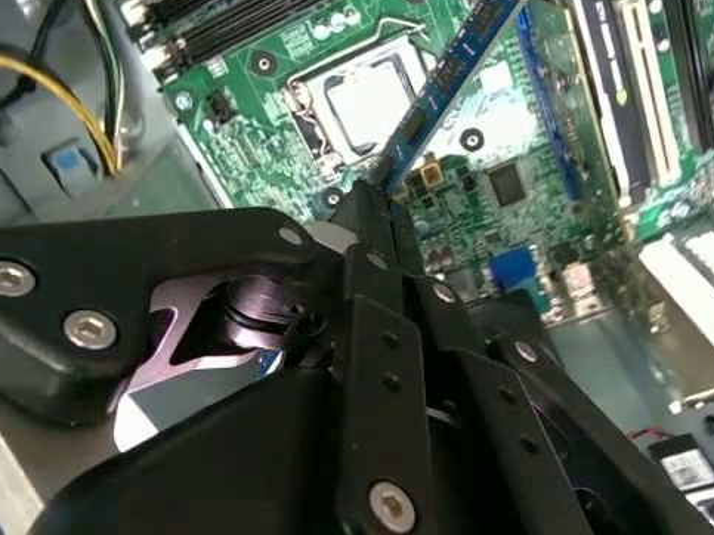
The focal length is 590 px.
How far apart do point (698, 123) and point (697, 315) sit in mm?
90

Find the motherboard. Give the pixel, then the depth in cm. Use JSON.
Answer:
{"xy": [346, 22], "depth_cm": 26.0}

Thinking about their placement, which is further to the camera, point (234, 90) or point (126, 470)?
point (234, 90)

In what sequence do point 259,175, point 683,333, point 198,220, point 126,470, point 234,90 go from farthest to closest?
point 259,175 > point 234,90 > point 683,333 > point 198,220 > point 126,470

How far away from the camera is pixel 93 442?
0.238 feet

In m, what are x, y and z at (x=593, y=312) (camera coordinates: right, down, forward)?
(0.115, 0.022, 0.291)

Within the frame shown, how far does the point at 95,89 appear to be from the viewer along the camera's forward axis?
28.2 cm

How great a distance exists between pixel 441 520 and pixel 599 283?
0.824ft

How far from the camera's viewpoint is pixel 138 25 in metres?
0.244

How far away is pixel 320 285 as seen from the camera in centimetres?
11.9

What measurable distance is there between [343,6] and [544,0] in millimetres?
86

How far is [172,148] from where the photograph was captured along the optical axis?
284 mm

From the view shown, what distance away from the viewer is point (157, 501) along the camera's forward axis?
60 mm

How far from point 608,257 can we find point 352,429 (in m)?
0.237

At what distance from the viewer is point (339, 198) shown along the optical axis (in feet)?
0.995

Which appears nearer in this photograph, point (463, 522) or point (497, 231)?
point (463, 522)

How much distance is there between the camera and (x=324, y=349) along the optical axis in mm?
103

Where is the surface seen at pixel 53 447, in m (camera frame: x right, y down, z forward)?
(-0.037, 0.022, 0.070)
